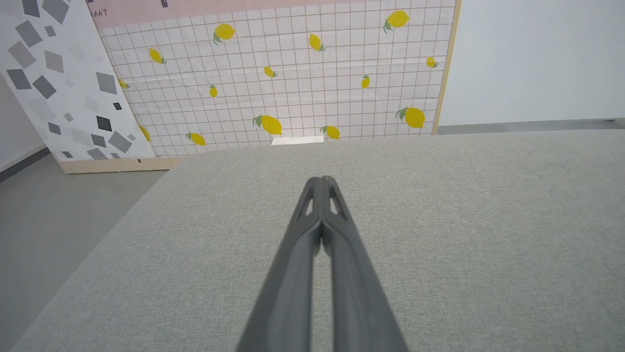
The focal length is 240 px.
1. How far does the camera sit from point [201, 13]? Measure in inches. Tell me briefly.
It's roughly 31.2 inches from the lens.
2. Tell me the distance from the viewpoint to point [477, 188]. Measure in inches. Tell me briefly.
Somewhere near 12.8 inches.
3. What depth does the camera see point [415, 75] at? Measure in inches. Tell me briefly.
That's 34.8 inches.
4. Looking at this photo, what's the depth of point [525, 129]? Measure in inches. Tell me briefly.
Depth: 44.6 inches.
5. Please estimate how far point [201, 13] lies from point [477, 188]. Measure in inches. Tell me briefly.
The distance is about 36.9 inches.
